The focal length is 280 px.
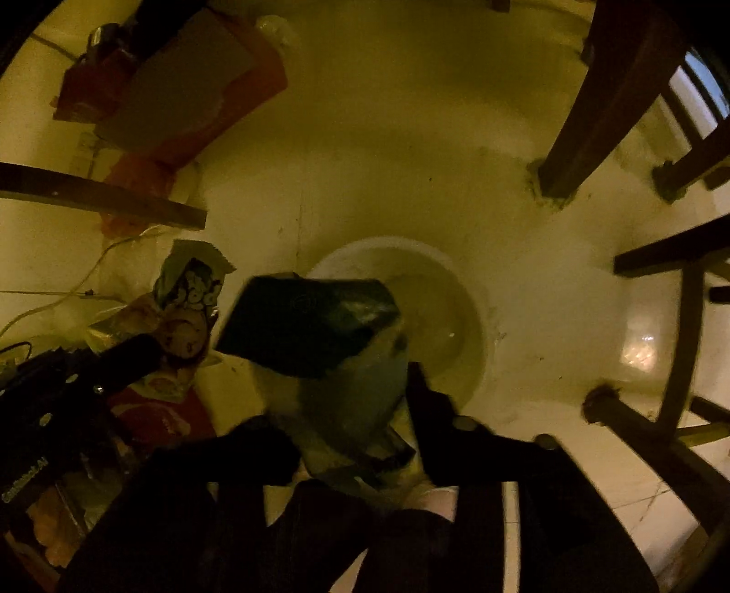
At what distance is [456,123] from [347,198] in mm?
215

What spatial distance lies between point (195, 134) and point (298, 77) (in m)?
0.254

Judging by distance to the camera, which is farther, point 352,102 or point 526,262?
point 352,102

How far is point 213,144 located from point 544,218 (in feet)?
2.213

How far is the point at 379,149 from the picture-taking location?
39.6cm

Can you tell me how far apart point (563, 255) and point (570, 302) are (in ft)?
0.217

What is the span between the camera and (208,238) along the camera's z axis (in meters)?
0.509

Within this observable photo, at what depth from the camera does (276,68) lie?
0.387 m

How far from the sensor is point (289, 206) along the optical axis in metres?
0.446

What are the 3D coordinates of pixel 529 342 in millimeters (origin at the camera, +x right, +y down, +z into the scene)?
(234, 56, 329)

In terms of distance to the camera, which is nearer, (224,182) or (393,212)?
(393,212)

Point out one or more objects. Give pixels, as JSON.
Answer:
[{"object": "white cable", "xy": [70, 293]}, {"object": "snack wrapper", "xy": [191, 292]}]

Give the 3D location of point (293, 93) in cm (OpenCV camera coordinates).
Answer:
(-13.1, -42.5, 44.8)

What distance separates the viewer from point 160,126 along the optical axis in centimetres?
37.2

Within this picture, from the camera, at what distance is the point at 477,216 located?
13.89 inches

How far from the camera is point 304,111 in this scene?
44.0cm

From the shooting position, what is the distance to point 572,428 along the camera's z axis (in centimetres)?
30.3

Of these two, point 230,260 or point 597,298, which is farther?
point 230,260
